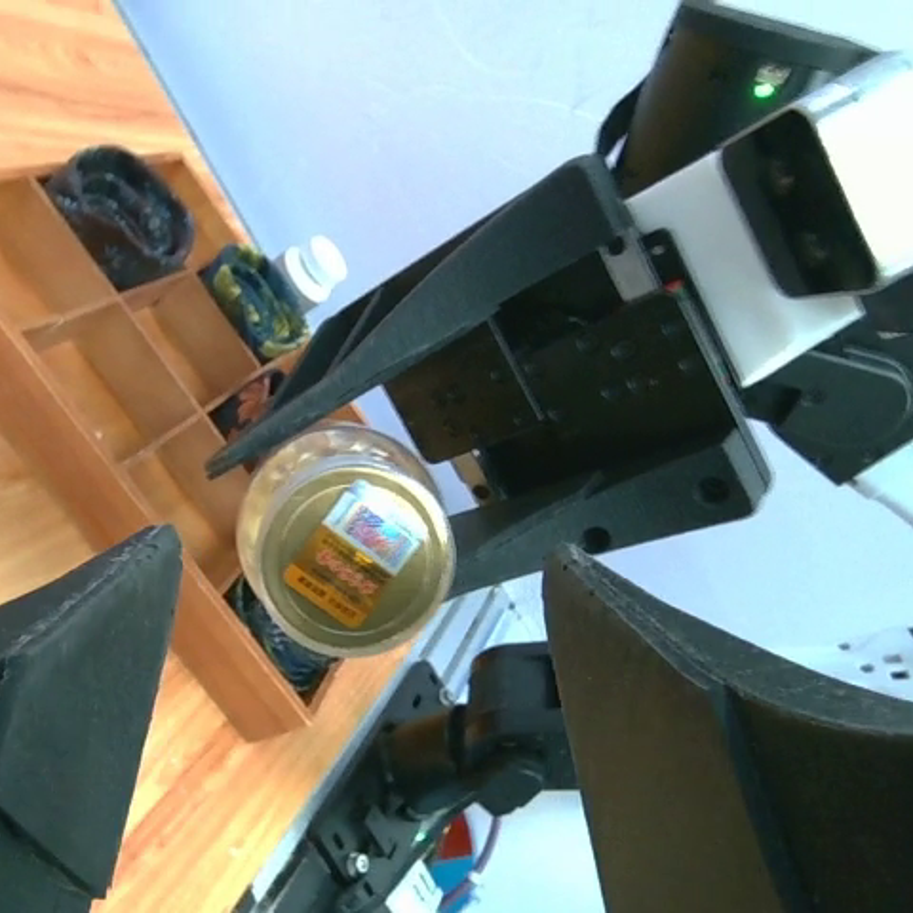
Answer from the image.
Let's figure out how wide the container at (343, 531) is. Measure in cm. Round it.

4 centimeters

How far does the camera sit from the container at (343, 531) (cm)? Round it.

14 centimeters

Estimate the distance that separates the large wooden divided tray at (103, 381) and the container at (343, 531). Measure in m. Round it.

0.36 meters

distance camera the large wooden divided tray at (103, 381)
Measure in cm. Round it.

46 centimeters

